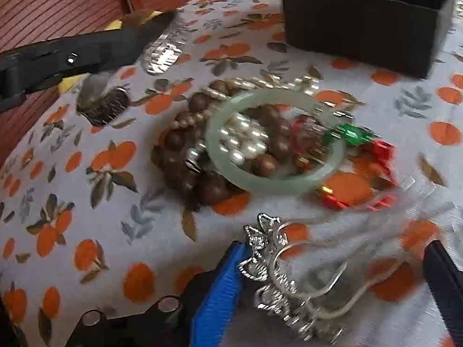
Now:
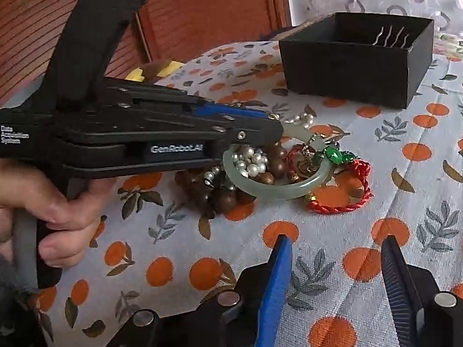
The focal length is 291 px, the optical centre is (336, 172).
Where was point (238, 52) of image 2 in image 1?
[227, 0]
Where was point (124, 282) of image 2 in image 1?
[97, 294]
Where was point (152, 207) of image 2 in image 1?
[124, 194]
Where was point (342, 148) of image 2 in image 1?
[357, 122]
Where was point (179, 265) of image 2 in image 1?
[161, 274]
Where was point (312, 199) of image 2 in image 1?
[326, 190]
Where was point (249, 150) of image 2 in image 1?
[242, 123]
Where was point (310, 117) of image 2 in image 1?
[314, 81]
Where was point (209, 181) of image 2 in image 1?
[191, 163]
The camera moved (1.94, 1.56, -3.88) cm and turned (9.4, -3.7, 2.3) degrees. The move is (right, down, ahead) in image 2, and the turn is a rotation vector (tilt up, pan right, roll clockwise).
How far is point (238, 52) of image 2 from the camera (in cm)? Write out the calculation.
Same point in image 1: (227, 0)
Lens distortion: too large to triangulate
Depth by eye: about 42.4 cm
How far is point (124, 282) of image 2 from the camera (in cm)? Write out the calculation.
Same point in image 1: (97, 294)
Lens distortion: too large to triangulate
Depth by eye: about 13.8 cm
